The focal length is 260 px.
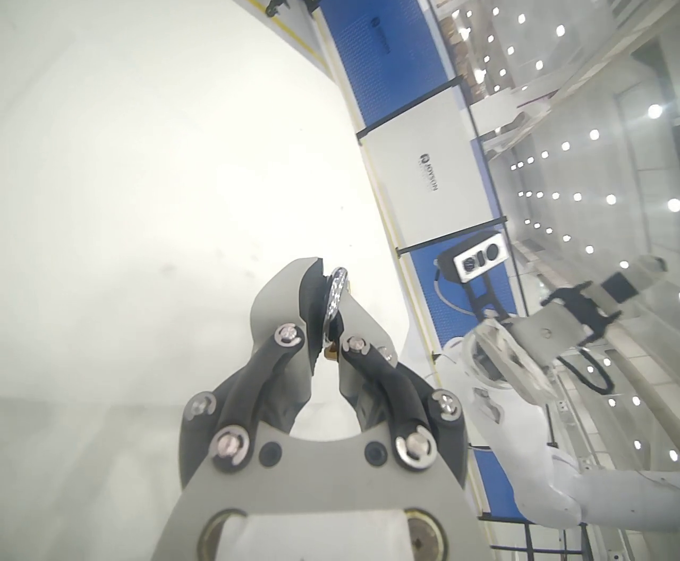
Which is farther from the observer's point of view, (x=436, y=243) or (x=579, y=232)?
(x=579, y=232)

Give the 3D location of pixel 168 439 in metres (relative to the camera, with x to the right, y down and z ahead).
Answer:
(-0.089, 0.088, 0.135)

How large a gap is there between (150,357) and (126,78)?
176mm

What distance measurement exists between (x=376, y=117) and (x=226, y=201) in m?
3.101

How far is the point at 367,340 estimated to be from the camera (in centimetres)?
9.4

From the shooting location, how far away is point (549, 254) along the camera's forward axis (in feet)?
17.439

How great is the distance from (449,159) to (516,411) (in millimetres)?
2831

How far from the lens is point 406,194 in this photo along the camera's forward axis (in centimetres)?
287.6

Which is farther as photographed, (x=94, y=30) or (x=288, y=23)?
(x=288, y=23)

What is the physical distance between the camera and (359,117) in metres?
2.799

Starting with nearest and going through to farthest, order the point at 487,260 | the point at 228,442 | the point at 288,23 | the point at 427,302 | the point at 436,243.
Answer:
the point at 228,442
the point at 487,260
the point at 288,23
the point at 436,243
the point at 427,302

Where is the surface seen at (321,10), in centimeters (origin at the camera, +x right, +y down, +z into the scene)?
(-10.1, -294.2, 258.3)

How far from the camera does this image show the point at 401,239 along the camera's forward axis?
3113mm

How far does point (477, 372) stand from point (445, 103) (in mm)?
2980

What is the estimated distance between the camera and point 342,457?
59 millimetres

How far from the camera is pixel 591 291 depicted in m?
0.195

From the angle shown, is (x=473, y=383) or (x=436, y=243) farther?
(x=436, y=243)

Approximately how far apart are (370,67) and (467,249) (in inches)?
126.46

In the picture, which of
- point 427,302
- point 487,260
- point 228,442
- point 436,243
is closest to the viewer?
point 228,442

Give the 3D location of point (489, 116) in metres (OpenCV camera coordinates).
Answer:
(2.740, -2.818, 4.204)

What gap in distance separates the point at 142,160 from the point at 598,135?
6.002m

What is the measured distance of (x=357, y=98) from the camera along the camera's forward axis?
274.1 centimetres

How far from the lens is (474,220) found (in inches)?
104.12
